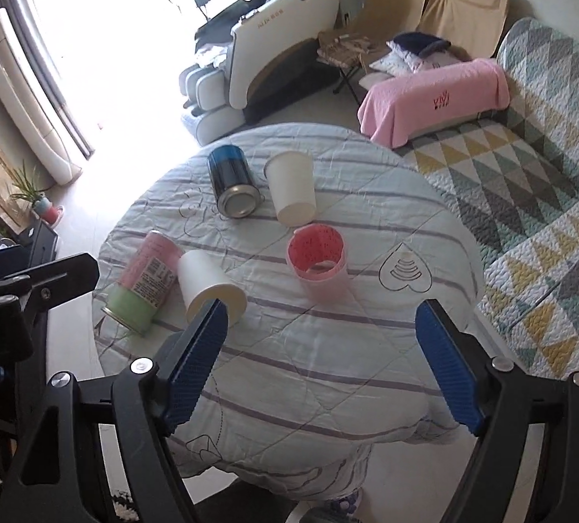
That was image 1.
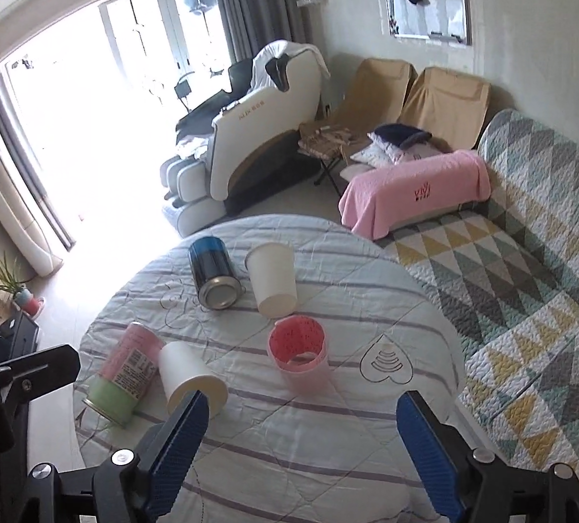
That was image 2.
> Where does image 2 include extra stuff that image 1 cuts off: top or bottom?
Top
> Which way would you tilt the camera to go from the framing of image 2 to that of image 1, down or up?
Down
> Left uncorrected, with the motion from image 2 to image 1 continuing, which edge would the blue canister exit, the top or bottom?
Top
